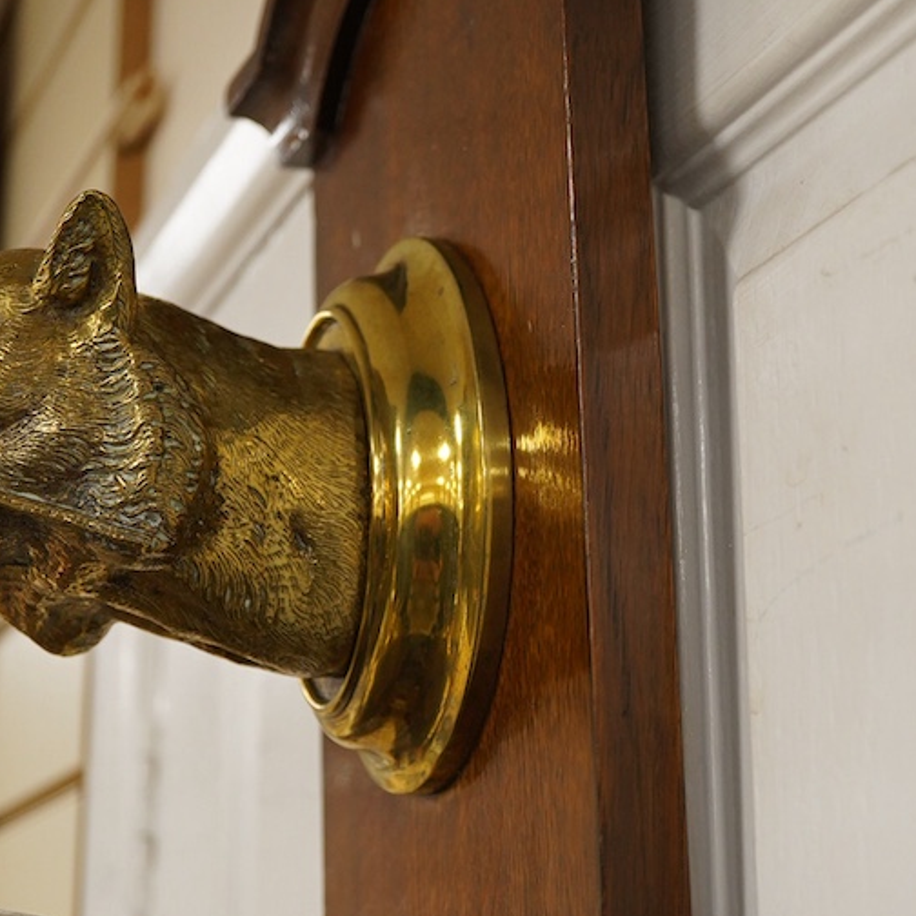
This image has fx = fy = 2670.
the wooden wall batten distance from lens (mm) = 761
the polished brass disc depth (mm) = 798
depth at the surface at <39, 557> (mm) = 780
camera-to-surface at <502, 624> distance (mm) = 782
straight-line distance the wooden wall batten @ <558, 246> to the polished brass disc @ <424, 517> (mm) = 94
camera range to the surface at <17, 500> (mm) = 756
